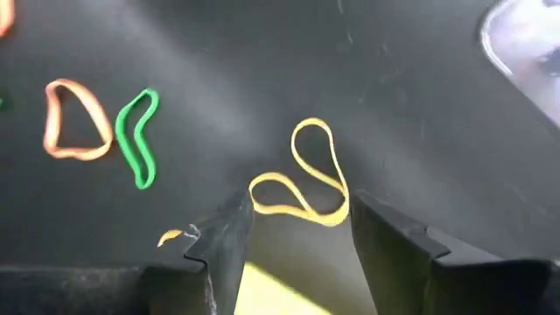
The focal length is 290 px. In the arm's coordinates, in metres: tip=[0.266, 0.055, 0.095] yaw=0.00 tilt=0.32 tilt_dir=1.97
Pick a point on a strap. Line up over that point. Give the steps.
Strap: pixel (82, 153)
Spot straight below the gripper: (311, 171)
Error right in the picture ~ -0.178 m
Error up in the picture ~ 0.012 m
Picture right, in the arm's axes = (cos(yaw), sin(yaw)) = (cos(0.00), sin(0.00)) = (1.000, 0.000)
Picture up, in the arm's axes = (-sin(yaw), cos(yaw)) = (0.000, 1.000)
Move = error right * picture right + error up * picture up = -0.178 * (1.000, 0.000) + 0.012 * (0.000, 1.000) = (-0.178, 0.012) m
New position = tip + move = (0.266, 0.055) + (-0.178, 0.012) = (0.088, 0.067) m
Length of the move = sqrt((-0.178)**2 + 0.012**2) = 0.178 m
Lined up already (within 0.02 m)? 0.178 >= 0.02, so no
